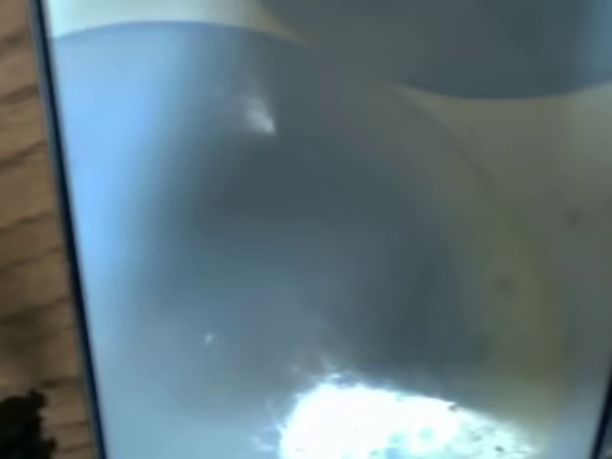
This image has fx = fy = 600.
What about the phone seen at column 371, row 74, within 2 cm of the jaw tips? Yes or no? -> no
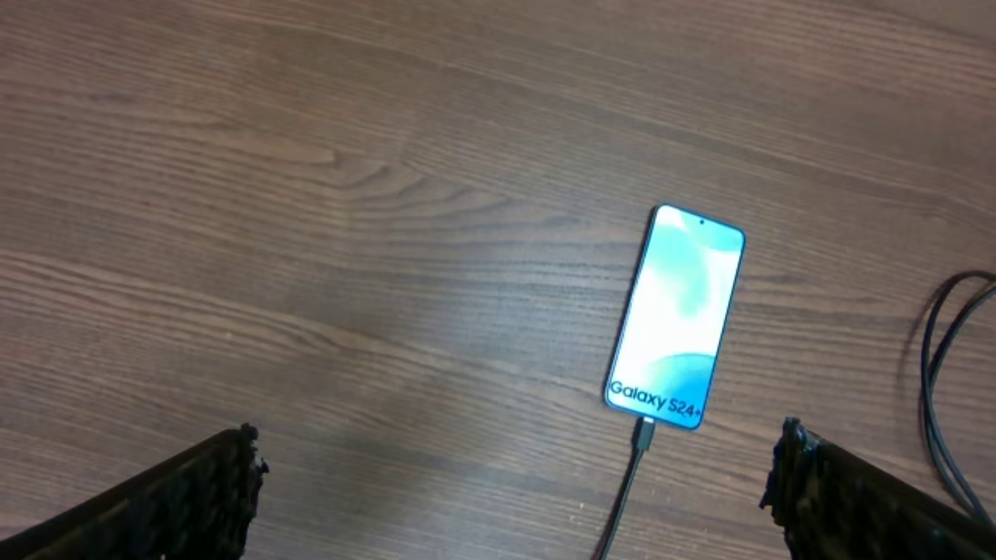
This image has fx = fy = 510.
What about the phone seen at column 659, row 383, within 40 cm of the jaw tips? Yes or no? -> yes
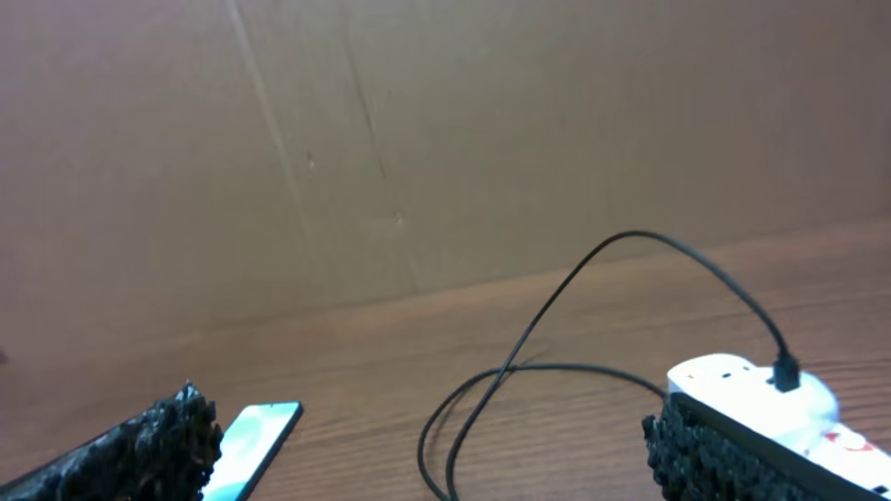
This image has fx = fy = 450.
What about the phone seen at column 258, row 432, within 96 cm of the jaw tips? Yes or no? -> yes
